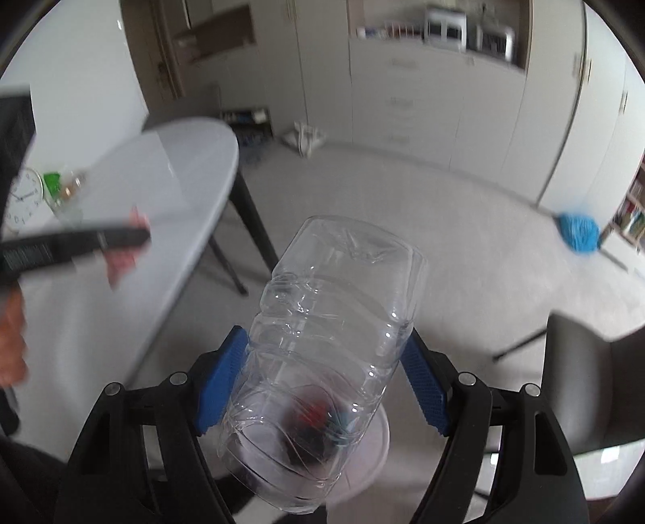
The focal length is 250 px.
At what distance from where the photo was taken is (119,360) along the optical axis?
0.198 meters

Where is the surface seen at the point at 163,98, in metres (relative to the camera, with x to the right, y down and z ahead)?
(-1.809, -1.902, 1.909)

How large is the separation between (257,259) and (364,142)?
4.107 ft

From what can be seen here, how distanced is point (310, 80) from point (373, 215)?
118.0cm

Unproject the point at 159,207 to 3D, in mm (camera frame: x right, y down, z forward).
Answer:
(-286, -102, 359)

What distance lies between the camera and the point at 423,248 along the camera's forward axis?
1195mm

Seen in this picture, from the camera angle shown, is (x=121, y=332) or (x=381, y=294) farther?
(x=121, y=332)

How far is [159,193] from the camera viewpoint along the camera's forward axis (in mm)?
389

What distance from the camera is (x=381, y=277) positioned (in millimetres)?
133

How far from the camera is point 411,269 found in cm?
13.0

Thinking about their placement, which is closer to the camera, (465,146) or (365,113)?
(465,146)

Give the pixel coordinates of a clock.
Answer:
(22, 202)

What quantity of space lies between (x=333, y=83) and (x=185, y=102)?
112.6cm

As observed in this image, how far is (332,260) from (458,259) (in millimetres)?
1210

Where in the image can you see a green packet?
(53, 184)

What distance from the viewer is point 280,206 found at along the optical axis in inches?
57.53

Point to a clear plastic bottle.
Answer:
(327, 355)

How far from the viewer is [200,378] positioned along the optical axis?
71mm

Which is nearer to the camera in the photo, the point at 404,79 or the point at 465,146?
the point at 404,79

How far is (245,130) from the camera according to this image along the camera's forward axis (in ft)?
7.145
